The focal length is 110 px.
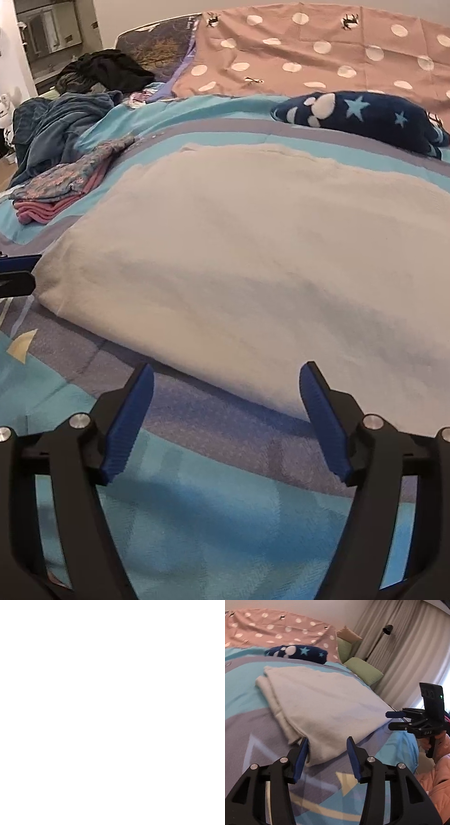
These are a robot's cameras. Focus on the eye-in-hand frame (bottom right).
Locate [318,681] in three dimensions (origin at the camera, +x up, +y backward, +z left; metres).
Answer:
(0.086, -0.288, 0.051)

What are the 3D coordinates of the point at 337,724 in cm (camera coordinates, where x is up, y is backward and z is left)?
(-2.0, -18.7, -0.1)

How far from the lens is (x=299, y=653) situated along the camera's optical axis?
1.527 feet

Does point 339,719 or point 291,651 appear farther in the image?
point 291,651

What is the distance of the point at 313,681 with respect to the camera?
0.27 meters

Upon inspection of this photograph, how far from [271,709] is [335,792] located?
0.487ft

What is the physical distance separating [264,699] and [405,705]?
59.80 inches

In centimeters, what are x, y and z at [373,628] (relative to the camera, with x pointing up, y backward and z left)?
(131.7, -122.3, -60.8)

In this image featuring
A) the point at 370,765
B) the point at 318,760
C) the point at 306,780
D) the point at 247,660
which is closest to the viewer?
the point at 370,765

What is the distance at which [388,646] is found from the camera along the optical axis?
45.78 inches

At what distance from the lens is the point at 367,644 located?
1.40 metres

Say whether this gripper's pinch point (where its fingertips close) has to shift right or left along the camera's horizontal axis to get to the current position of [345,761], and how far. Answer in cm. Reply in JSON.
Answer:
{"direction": "right", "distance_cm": 2.4}

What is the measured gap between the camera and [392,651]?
114.8cm

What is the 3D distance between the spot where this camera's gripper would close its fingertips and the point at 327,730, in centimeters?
3.4

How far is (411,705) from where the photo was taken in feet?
3.88

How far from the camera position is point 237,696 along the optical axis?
132mm

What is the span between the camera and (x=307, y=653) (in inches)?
18.84

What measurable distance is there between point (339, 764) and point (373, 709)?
0.770 feet

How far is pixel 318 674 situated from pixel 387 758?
31.1 centimetres

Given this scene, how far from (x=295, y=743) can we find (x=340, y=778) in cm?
7.4

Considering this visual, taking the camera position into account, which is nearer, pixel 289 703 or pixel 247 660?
pixel 289 703

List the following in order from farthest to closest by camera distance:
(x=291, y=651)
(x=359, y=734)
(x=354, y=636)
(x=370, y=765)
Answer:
(x=354, y=636)
(x=291, y=651)
(x=359, y=734)
(x=370, y=765)

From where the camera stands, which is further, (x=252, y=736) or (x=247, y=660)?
(x=247, y=660)

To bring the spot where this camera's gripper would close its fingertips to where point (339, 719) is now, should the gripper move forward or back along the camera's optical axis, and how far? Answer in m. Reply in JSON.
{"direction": "forward", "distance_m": 0.070}

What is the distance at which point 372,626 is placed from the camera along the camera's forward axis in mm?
1219

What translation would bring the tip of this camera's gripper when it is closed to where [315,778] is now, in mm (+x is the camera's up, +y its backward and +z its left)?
(-42, 25, 12)

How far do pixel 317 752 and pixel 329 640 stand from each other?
138.1 cm
